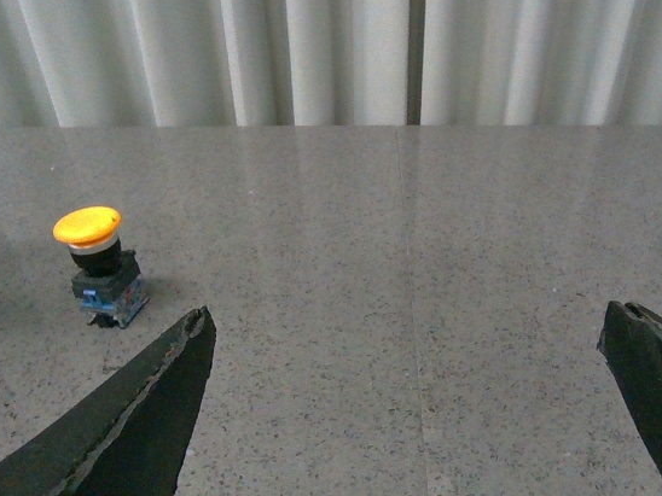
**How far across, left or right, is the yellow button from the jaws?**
Left by 17.2 centimetres.

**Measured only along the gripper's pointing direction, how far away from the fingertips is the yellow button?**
17.0 centimetres.

